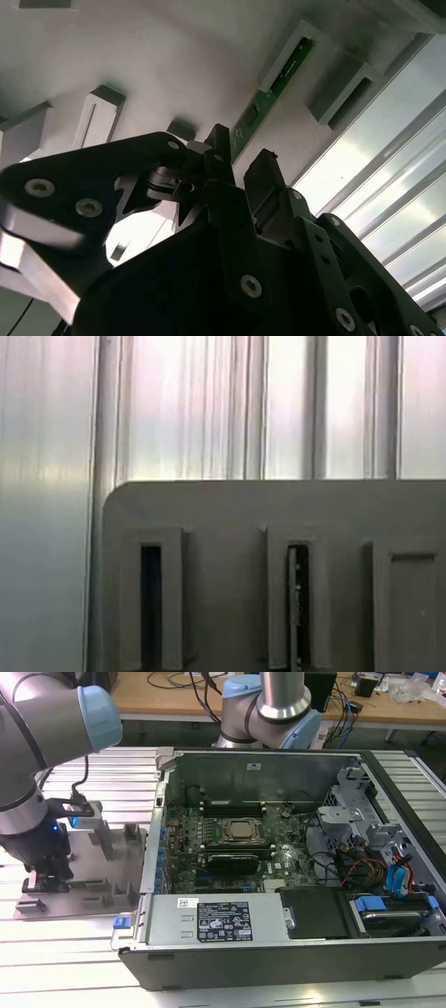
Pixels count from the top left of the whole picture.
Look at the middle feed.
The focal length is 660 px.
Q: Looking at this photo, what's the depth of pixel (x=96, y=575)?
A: Roughly 7 inches
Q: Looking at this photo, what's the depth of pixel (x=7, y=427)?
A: Roughly 8 inches
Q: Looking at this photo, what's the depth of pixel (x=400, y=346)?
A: Roughly 8 inches
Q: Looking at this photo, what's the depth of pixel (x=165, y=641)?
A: Roughly 6 inches
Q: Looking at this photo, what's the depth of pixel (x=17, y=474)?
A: Roughly 8 inches
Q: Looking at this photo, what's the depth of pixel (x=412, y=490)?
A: Roughly 7 inches
